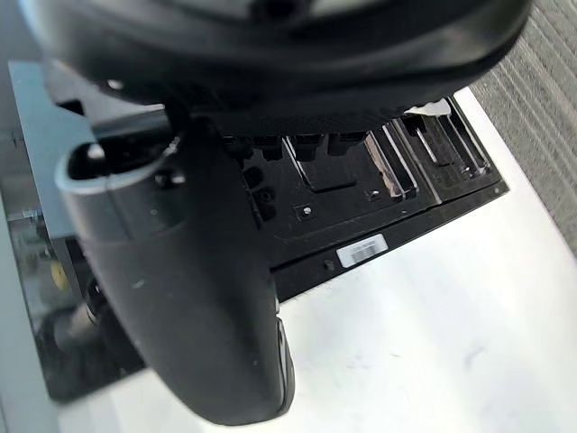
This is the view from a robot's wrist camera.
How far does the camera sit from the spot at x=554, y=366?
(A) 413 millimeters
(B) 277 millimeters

B

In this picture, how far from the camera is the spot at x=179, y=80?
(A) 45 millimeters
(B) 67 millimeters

A

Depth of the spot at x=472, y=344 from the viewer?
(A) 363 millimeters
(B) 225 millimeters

B

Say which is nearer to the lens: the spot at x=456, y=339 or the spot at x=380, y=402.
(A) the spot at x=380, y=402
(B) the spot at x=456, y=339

A

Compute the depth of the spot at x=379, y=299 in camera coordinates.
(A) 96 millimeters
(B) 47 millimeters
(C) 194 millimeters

C

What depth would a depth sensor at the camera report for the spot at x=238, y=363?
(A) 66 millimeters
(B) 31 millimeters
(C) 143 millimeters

A

